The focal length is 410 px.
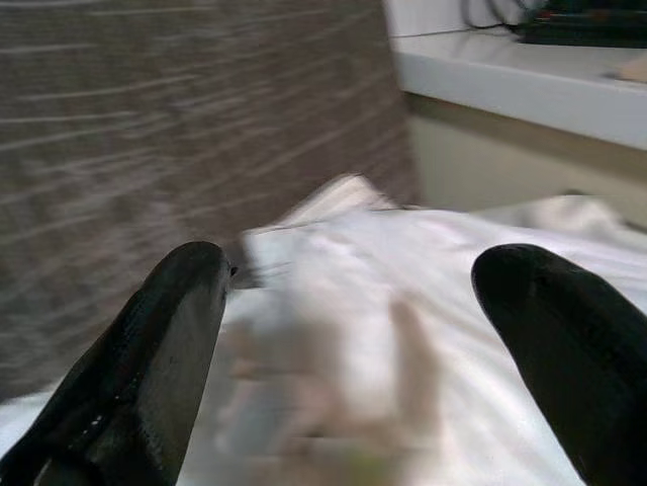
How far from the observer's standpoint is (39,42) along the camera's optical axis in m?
0.222

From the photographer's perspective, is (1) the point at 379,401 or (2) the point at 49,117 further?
(2) the point at 49,117

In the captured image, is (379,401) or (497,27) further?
(497,27)

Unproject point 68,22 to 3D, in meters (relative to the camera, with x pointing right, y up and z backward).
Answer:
(-0.144, 0.121, -0.230)

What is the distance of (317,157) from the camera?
1.104 ft

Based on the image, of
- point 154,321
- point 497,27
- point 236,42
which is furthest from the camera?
point 497,27

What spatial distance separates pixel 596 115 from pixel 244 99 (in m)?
0.252

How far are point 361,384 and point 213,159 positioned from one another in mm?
189

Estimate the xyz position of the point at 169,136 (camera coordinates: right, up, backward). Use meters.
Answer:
(-0.102, 0.067, -0.269)

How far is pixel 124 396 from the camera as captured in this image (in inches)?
2.24

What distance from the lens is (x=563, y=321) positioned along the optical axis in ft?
0.239

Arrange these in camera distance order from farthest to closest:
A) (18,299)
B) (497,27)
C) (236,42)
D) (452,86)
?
1. (497,27)
2. (452,86)
3. (236,42)
4. (18,299)

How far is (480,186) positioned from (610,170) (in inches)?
4.31

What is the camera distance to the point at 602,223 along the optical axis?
9.51 inches

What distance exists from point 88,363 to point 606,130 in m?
0.341

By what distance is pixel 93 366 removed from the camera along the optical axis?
2.38 inches

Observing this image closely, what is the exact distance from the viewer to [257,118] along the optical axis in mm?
303

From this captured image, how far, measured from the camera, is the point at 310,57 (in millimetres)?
320

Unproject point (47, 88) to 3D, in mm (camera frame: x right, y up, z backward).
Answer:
(-153, 83, -225)

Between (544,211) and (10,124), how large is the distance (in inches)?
12.28

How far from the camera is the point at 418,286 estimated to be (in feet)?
0.611

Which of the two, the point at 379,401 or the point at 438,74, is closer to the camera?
the point at 379,401

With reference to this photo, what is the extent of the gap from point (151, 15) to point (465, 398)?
10.94 inches
